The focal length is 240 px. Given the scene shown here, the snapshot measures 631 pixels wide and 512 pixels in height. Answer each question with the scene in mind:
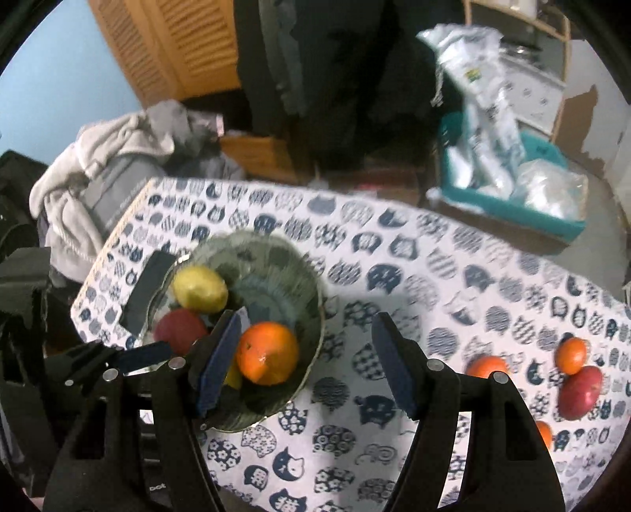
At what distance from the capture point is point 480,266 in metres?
0.24

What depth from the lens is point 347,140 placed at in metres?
0.49

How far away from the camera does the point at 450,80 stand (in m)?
0.28

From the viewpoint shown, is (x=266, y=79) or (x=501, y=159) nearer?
(x=501, y=159)

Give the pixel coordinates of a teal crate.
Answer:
[544,221]

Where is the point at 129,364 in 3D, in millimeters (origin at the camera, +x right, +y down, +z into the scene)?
(-134, 84, 136)

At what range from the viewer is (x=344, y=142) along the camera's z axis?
48.7 cm

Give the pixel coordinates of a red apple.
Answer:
(580, 392)

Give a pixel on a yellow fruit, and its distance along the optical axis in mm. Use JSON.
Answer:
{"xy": [200, 288], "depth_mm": 277}

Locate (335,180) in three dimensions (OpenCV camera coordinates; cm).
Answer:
(10.1, -24.8, 77.7)

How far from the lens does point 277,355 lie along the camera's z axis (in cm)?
21.1

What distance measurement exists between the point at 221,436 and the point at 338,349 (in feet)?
0.57

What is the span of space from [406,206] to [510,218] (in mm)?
237

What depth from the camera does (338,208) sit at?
33.0cm

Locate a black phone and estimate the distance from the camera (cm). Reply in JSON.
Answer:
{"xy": [146, 292], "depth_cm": 35.0}

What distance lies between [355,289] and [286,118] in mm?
463

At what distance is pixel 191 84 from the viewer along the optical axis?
24.53 inches

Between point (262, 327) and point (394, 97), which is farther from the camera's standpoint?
point (394, 97)

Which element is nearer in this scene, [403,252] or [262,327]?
[262,327]

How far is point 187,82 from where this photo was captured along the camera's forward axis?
61.7 cm

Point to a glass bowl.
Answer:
(312, 292)

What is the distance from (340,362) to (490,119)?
0.45m
